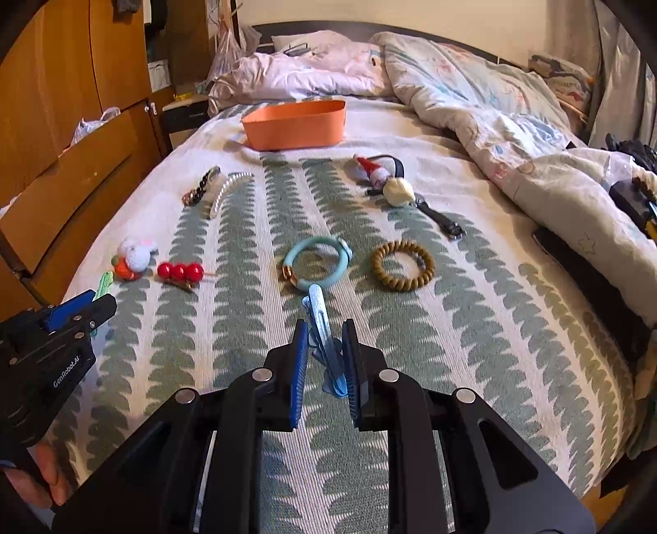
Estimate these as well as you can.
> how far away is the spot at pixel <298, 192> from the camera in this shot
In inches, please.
around 13.4 in
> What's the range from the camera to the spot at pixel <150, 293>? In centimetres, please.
around 21.8 cm
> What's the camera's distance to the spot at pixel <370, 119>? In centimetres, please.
around 59.9 cm
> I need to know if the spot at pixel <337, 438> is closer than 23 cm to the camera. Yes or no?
yes
